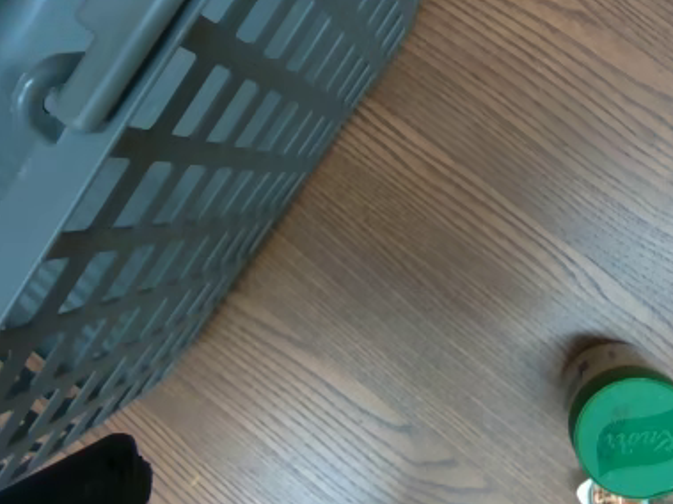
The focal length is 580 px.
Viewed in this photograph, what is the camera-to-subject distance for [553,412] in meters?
0.365

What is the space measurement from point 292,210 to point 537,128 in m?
0.175

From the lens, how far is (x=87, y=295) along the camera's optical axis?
0.216 meters

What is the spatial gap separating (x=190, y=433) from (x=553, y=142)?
33.3 centimetres

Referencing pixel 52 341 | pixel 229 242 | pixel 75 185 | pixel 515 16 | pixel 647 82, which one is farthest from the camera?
pixel 515 16

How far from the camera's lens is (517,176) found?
365 mm

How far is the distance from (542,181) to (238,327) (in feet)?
0.773

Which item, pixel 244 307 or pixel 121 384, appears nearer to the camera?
pixel 121 384

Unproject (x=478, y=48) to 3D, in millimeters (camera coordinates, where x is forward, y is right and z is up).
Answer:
(369, 93, 133)

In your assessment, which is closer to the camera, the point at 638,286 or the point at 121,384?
the point at 121,384

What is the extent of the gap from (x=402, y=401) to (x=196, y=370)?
0.507 feet

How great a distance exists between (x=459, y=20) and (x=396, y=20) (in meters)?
0.085

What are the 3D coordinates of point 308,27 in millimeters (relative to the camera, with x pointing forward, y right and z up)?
(217, -10, 82)

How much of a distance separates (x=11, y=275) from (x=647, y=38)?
356 mm

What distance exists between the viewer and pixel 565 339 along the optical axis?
0.360 metres

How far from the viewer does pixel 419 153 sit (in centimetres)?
38.4

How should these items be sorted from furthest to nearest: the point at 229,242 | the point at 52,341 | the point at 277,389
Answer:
the point at 277,389 > the point at 229,242 > the point at 52,341

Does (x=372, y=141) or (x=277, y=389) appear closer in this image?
(x=372, y=141)

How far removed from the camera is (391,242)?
39.3cm

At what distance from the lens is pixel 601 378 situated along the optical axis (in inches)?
11.50

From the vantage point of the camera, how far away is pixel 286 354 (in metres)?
0.420

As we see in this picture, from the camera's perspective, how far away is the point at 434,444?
391 millimetres

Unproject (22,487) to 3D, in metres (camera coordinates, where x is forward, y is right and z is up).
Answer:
(0.080, -0.040, -0.030)
